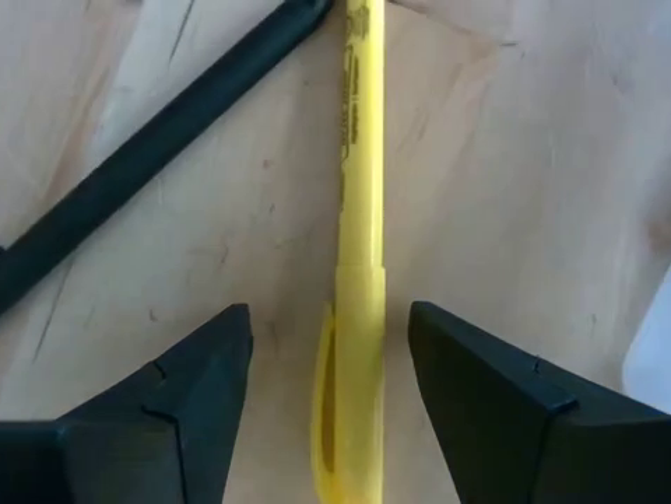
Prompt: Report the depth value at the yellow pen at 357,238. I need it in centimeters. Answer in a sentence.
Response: From where the picture was taken, the yellow pen at 357,238 is about 9.5 cm away.

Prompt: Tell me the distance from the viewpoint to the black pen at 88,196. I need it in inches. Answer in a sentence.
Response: The black pen at 88,196 appears at a camera distance of 3.5 in.

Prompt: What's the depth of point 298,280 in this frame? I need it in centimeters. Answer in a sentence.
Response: The estimated depth of point 298,280 from the camera is 9.9 cm.

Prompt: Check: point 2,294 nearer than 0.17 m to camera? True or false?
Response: True

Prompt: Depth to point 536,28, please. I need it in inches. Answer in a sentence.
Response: Point 536,28 appears at a camera distance of 4.3 in.

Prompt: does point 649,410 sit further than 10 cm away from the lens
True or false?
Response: False

